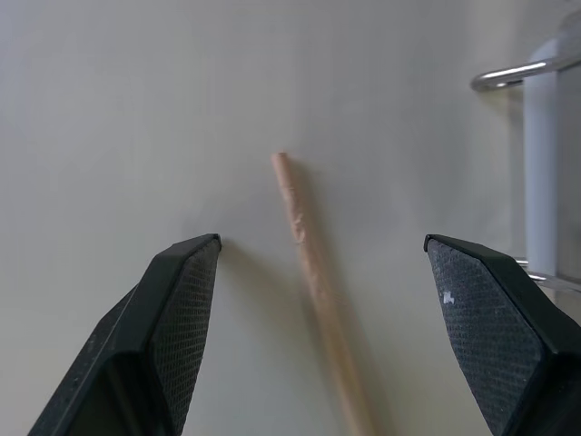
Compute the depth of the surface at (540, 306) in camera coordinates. Somewhere near 2.5 in.
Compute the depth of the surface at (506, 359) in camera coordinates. Somewhere near 2.6 in.
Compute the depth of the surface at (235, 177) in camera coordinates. Somewhere near 4.1 in.
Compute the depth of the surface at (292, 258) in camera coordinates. Somewhere near 4.2 in.
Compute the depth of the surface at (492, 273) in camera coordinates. Somewhere near 2.8 in.
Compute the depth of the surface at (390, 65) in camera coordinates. Somewhere near 4.2 in.
